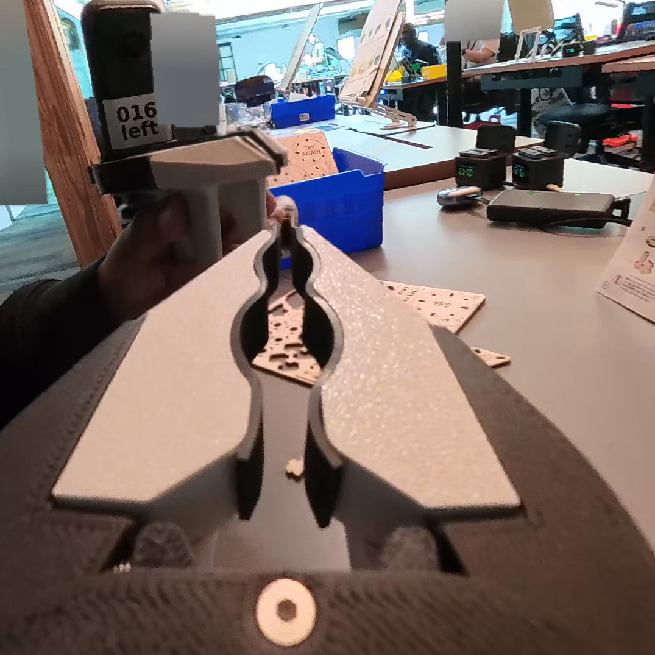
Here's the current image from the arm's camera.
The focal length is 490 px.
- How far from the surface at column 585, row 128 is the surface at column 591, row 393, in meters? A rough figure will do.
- 2.99 m
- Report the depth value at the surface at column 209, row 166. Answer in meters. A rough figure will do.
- 0.18 m
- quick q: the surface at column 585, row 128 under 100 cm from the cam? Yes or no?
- no
